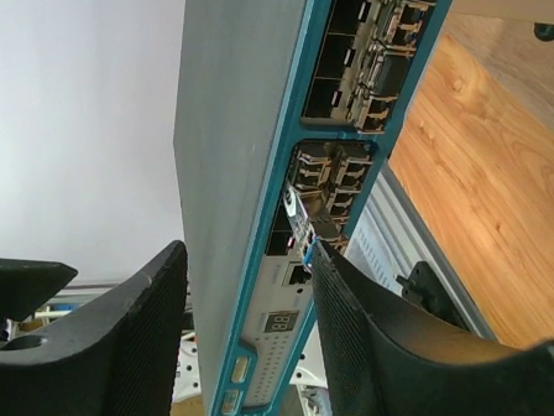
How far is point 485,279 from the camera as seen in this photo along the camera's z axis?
526 millimetres

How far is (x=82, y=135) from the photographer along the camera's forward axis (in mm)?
636

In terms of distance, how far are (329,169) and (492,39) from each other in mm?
410

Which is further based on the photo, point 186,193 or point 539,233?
point 539,233

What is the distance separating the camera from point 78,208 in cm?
72.3

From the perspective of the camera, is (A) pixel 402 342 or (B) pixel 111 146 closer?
(A) pixel 402 342

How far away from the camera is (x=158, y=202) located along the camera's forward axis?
75.0 centimetres

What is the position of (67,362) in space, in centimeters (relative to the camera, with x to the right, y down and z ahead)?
(-2.4, 1.8, 5.5)

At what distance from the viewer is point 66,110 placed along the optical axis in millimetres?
605

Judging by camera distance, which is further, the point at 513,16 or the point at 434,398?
the point at 513,16

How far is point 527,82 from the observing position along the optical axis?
44.2 centimetres

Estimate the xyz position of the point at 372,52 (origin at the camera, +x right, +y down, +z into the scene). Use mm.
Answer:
(28, -46, 140)

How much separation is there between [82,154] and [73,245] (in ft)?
0.622

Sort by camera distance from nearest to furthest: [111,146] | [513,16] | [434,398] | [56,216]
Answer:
[434,398]
[513,16]
[111,146]
[56,216]

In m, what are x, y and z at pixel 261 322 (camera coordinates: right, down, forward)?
(-0.008, 0.054, 0.233)

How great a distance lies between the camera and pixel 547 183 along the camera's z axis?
1.452ft

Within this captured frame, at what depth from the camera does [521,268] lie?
47.7 centimetres

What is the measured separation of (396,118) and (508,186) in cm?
38.1

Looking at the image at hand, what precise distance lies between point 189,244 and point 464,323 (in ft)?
1.143

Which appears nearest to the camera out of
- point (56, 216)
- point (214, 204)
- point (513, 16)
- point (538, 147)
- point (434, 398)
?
point (434, 398)

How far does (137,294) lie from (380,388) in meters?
0.051

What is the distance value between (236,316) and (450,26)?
18.40 inches

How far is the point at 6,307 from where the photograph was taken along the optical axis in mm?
285
